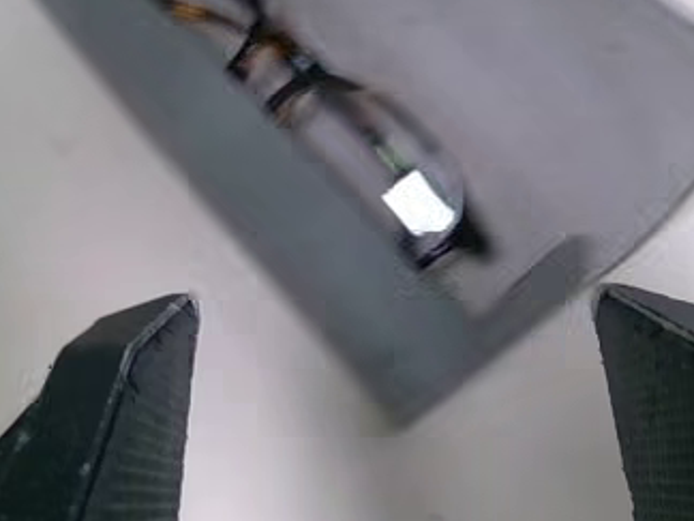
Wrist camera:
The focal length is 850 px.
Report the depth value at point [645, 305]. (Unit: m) It's about 0.092 m away.
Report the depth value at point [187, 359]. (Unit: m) It's about 0.097 m away.
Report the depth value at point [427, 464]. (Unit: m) It's about 0.177 m away.
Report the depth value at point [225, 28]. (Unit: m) It's about 0.230 m away.
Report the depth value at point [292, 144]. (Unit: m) It's about 0.181 m away.
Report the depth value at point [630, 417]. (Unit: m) It's about 0.094 m away.
